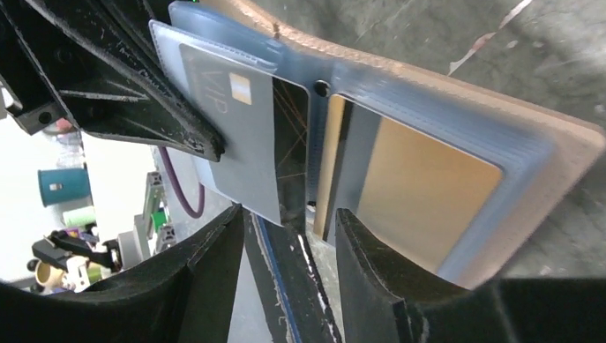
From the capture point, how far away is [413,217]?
0.136 m

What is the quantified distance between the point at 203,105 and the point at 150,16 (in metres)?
0.046

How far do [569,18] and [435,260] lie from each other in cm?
9.1

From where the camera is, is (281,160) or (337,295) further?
(337,295)

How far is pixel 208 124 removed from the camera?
0.156 m

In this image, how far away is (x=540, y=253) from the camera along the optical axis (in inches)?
5.41

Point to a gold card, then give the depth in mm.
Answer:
(415, 188), 127 mm

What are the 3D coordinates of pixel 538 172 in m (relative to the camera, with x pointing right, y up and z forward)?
(0.064, 0.000, 0.104)

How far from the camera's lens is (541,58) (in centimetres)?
12.7

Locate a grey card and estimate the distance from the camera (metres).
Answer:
[232,129], 0.151 metres

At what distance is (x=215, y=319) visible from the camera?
0.326ft

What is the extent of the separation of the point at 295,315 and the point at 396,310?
0.292 m

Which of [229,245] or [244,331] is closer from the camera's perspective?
[229,245]

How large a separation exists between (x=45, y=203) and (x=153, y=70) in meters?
2.817

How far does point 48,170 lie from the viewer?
2.474 m

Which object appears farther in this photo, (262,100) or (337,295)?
(337,295)

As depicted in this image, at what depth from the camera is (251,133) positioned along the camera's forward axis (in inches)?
5.73

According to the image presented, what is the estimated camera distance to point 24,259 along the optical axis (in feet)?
7.672

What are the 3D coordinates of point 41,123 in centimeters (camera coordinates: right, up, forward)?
(-12.4, 2.3, 17.9)
